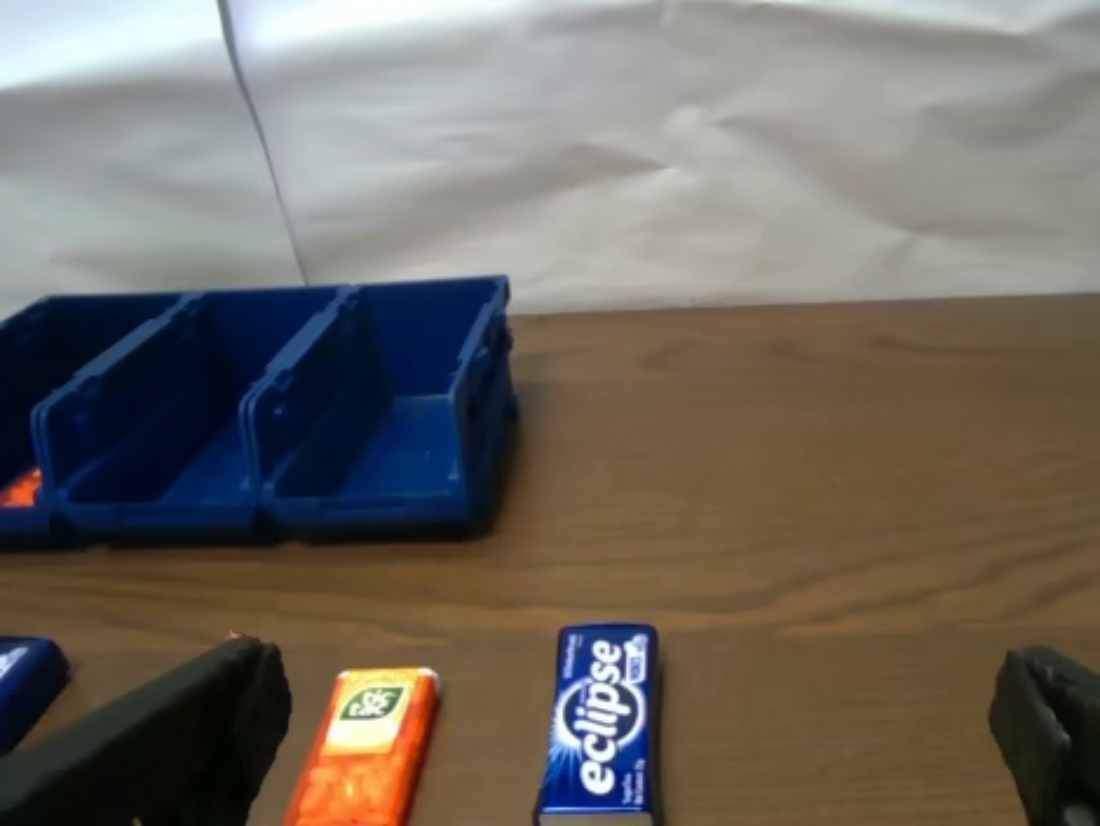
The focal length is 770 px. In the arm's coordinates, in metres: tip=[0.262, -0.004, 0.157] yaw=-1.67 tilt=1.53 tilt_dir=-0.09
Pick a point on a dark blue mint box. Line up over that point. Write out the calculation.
Dark blue mint box: at (599, 789)
Going straight down, the gripper lands: below the image
Gap right in the image ~ -0.025 m
Gap up in the image ~ 0.076 m
Image right, in the arm's axes = (cos(yaw), sin(yaw)) = (cos(-1.67), sin(-1.67)) = (-0.099, -0.995)
Image up, in the arm's axes = (-sin(yaw), cos(yaw)) = (0.995, -0.099)
Move = gap right * image right + gap up * image up = -0.025 * (-0.099, -0.995) + 0.076 * (0.995, -0.099) = (0.078, 0.017) m
Goal = tip + move = (0.262, -0.004) + (0.078, 0.017) = (0.340, 0.013) m
Length of the move = sqrt(0.078**2 + 0.017**2) = 0.080 m
Lined up to begin with (within 0.02 m)? 0.080 >= 0.02, so no
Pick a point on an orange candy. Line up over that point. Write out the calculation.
Orange candy: at (355, 791)
Going straight down, the gripper lands: below the image
Gap right in the image ~ -0.105 m
Gap up in the image ~ 0.079 m
Image right, in the arm's axes = (cos(yaw), sin(yaw)) = (cos(-1.67), sin(-1.67)) = (-0.099, -0.995)
Image up, in the arm's axes = (-sin(yaw), cos(yaw)) = (0.995, -0.099)
Move = gap right * image right + gap up * image up = -0.105 * (-0.099, -0.995) + 0.079 * (0.995, -0.099) = (0.089, 0.097) m
Goal = tip + move = (0.262, -0.004) + (0.089, 0.097) = (0.351, 0.093) m
Length of the move = sqrt(0.089**2 + 0.097**2) = 0.132 m
Lined up to begin with (within 0.02 m)? 0.132 >= 0.02, so no
